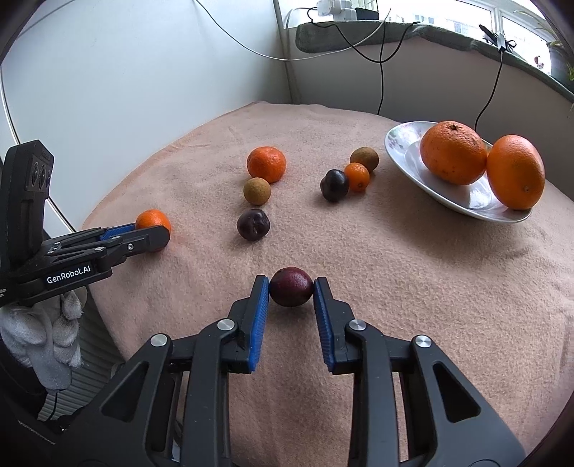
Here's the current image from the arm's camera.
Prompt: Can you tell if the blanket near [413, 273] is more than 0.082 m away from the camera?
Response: Yes

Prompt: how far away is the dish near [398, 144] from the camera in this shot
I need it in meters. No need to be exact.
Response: 0.20 m

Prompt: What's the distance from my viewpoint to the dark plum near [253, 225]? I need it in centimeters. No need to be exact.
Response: 16 cm

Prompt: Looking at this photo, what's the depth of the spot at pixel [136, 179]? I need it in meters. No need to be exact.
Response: 0.30 m

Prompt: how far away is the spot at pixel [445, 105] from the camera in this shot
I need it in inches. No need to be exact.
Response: 13 in

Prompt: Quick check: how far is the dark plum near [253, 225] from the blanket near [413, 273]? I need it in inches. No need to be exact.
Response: 5 in

